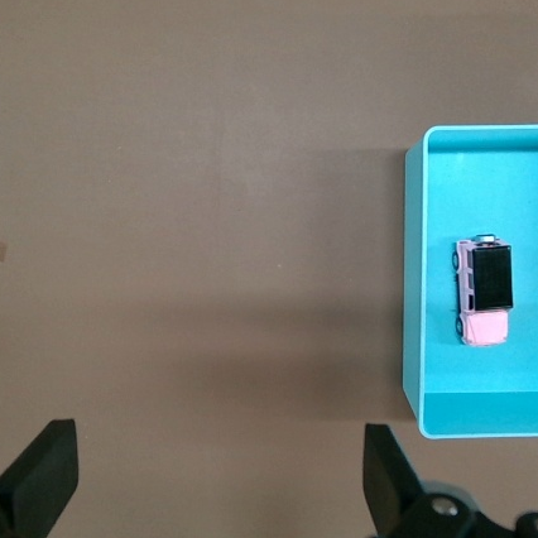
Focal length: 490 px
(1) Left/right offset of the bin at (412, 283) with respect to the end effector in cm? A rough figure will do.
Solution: right by 19
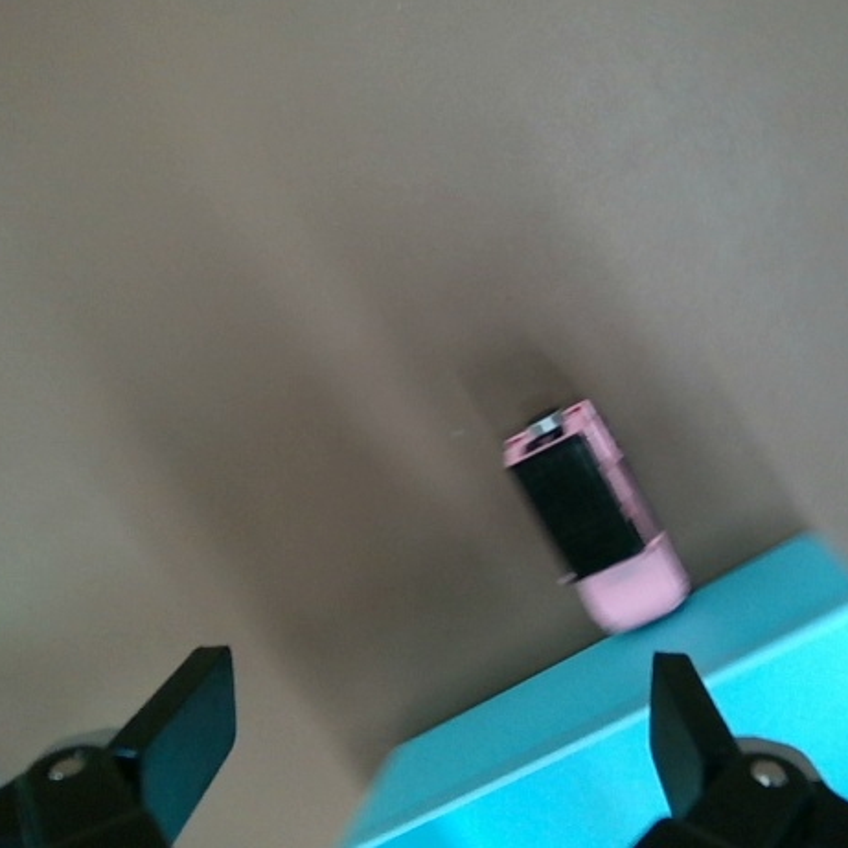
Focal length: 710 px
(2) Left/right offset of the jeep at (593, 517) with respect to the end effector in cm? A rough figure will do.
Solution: right by 6
